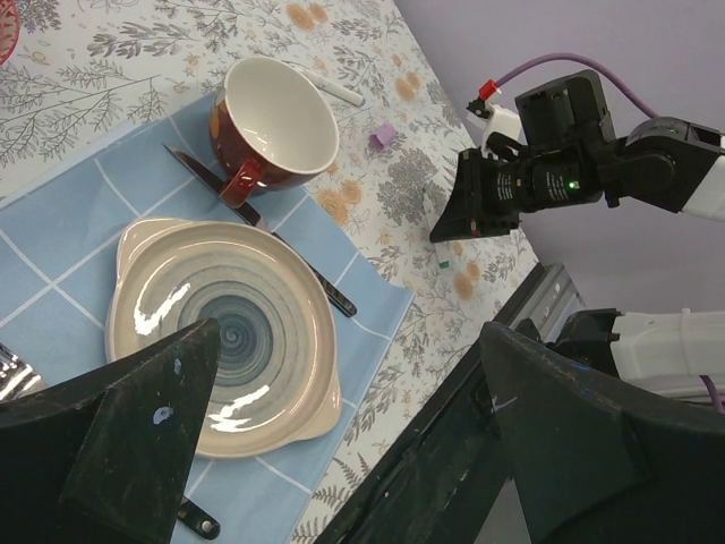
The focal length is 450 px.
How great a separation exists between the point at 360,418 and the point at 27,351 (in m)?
0.27

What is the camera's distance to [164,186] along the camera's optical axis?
36.7 centimetres

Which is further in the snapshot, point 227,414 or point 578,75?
point 578,75

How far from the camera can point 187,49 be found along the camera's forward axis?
43.0 centimetres

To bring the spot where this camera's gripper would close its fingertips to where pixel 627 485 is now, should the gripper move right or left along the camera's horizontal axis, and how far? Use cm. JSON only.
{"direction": "right", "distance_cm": 4.5}

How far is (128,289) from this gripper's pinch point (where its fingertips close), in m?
0.22

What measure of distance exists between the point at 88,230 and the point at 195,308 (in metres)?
0.09

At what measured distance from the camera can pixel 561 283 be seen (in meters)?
0.78

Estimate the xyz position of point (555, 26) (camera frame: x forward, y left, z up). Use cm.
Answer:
(64.5, -29.7, 36.6)

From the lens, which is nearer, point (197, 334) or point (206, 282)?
point (197, 334)

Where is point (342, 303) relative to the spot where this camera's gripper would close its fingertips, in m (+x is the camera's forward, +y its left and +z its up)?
(0.293, 0.009, -0.009)

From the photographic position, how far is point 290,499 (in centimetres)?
34.4

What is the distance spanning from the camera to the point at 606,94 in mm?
642

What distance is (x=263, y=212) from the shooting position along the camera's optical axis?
1.386 ft

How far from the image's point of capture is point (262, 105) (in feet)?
1.35

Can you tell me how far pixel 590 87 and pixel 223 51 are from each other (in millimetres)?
358

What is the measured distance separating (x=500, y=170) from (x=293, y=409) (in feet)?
1.05

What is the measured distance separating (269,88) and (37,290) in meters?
0.25

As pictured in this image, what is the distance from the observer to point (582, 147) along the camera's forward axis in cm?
40.6

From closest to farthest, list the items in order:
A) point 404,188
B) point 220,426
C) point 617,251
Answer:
point 220,426
point 404,188
point 617,251

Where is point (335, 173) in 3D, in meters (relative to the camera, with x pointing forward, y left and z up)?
(0.507, 0.020, 0.116)

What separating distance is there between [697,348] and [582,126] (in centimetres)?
24.6

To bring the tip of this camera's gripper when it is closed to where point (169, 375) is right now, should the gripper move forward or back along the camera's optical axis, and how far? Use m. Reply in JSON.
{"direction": "back", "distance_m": 0.040}

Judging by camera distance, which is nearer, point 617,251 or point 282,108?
point 282,108

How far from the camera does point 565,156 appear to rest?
1.377ft

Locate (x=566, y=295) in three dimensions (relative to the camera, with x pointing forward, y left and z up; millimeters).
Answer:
(779, -376, -34)

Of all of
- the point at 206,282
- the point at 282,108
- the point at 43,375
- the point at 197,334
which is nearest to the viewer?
the point at 197,334
